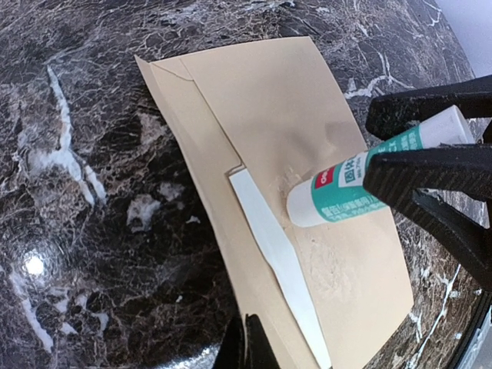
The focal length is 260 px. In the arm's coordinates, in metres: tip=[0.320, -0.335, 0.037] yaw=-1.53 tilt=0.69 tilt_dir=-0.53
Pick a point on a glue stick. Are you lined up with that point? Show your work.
Glue stick: pixel (334, 196)
Going straight down, the gripper lands at: (225, 310)
Gap right in the image ~ 0.031 m
Gap up in the image ~ 0.050 m
Image right, in the arm's axes = (cos(yaw), sin(yaw)) = (cos(-1.53), sin(-1.53)) = (0.041, -0.999)
Image up, in the arm's axes = (-sin(yaw), cos(yaw)) = (0.999, 0.041)
Move = gap right * image right + gap up * image up = 0.031 * (0.041, -0.999) + 0.050 * (0.999, 0.041) = (0.051, -0.029) m
Goal = tip + move = (0.320, -0.335) + (0.051, -0.029) = (0.371, -0.364) m
Distance to move = sqrt(0.051**2 + (-0.029)**2) = 0.059 m
Lined up (within 0.02 m)? 0.059 >= 0.02, so no
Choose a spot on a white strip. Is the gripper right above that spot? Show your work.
White strip: pixel (275, 246)
Going straight down, the gripper lands at: (225, 310)
Gap right in the image ~ 0.023 m
Gap up in the image ~ 0.029 m
Image right, in the arm's axes = (cos(yaw), sin(yaw)) = (cos(-1.53), sin(-1.53)) = (0.041, -0.999)
Image up, in the arm's axes = (-sin(yaw), cos(yaw)) = (0.999, 0.041)
Move = gap right * image right + gap up * image up = 0.023 * (0.041, -0.999) + 0.029 * (0.999, 0.041) = (0.030, -0.022) m
Goal = tip + move = (0.320, -0.335) + (0.030, -0.022) = (0.350, -0.357) m
Distance to move = sqrt(0.030**2 + (-0.022)**2) = 0.037 m
Lined up (within 0.02 m)? 0.037 >= 0.02, so no
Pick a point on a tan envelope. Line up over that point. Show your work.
Tan envelope: pixel (260, 107)
Going straight down, the gripper lands at: (225, 310)
Gap right in the image ~ 0.018 m
Gap up in the image ~ 0.098 m
Image right, in the arm's axes = (cos(yaw), sin(yaw)) = (cos(-1.53), sin(-1.53)) = (0.041, -0.999)
Image up, in the arm's axes = (-sin(yaw), cos(yaw)) = (0.999, 0.041)
Move = gap right * image right + gap up * image up = 0.018 * (0.041, -0.999) + 0.098 * (0.999, 0.041) = (0.099, -0.014) m
Goal = tip + move = (0.320, -0.335) + (0.099, -0.014) = (0.419, -0.349) m
Distance to move = sqrt(0.099**2 + (-0.014)**2) = 0.100 m
Lined up before moving (within 0.02 m)? 0.100 >= 0.02, so no
